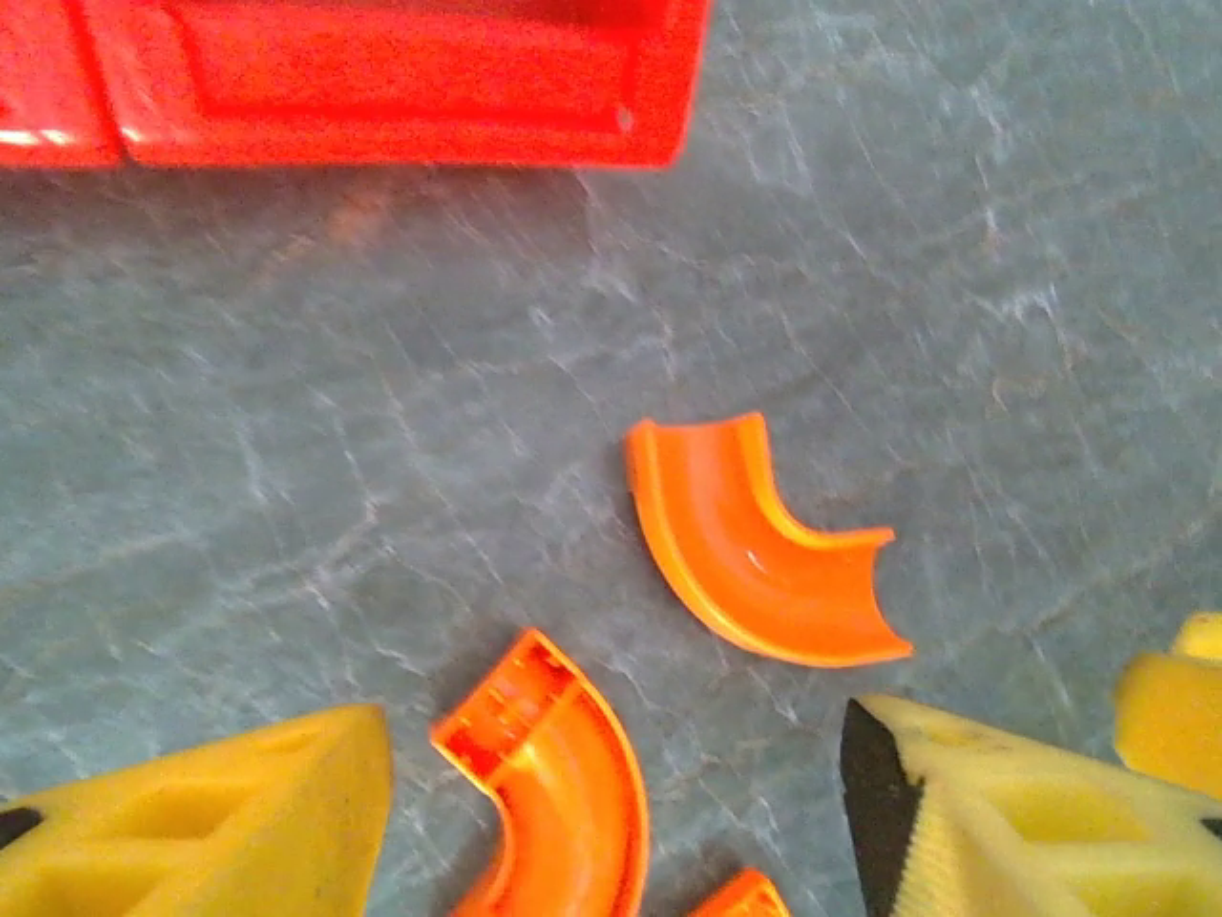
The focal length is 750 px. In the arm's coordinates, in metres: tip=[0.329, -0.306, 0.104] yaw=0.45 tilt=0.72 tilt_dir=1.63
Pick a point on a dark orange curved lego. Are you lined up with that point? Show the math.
Dark orange curved lego: pixel (745, 887)
Spot straight below the gripper: (508, 686)
Offset right in the picture ≈ 0.057 m
Offset up in the picture ≈ -0.048 m
Picture right, in the arm's axes = (cos(yaw), sin(yaw)) = (cos(0.45), sin(0.45)) = (0.900, 0.435)
Picture up, in the arm's axes = (-sin(yaw), cos(yaw)) = (-0.435, 0.900)
Move = offset right × picture right + offset up × picture up = 0.057 × (0.900, 0.435) + (-0.048) × (-0.435, 0.900) = (0.072, -0.018) m
Goal = tip + move = (0.329, -0.306) + (0.072, -0.018) = (0.401, -0.324) m
Length of the move = √(0.072² + (-0.018)²) = 0.074 m
Lined up (within 0.02 m)? 0.074 ≥ 0.02, so no
